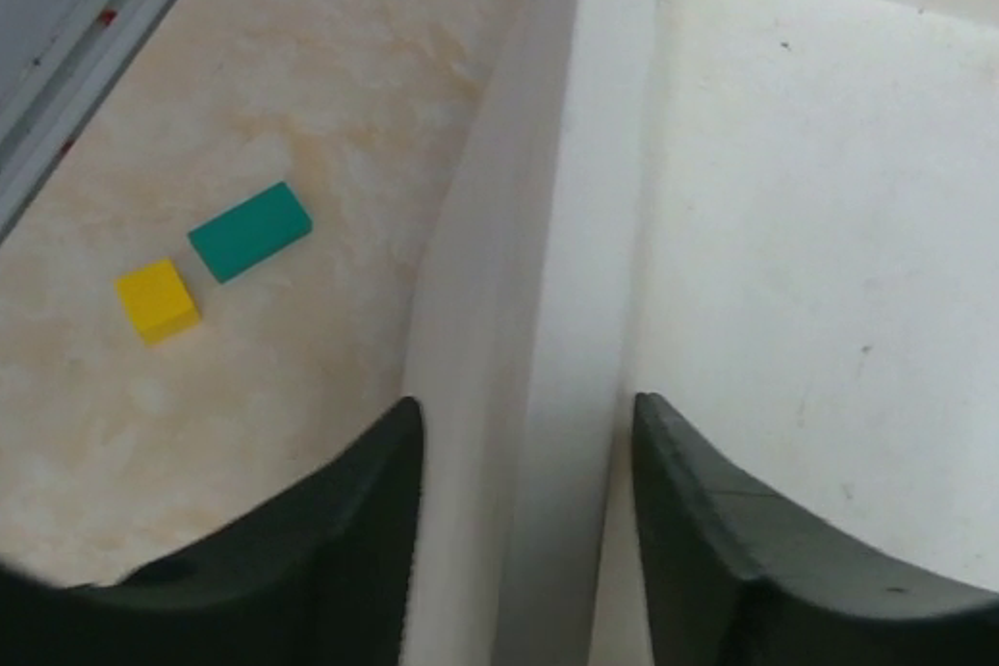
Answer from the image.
Prompt: To spot the green brick at <260, 224> near the beginning of an edge-to-edge sweep of the photo, should the sweep begin at the left or right edge?
Response: Left.

Prompt: Where should a text box go to avoid covering the yellow brick at <154, 295>, right or left?
Response: Right.

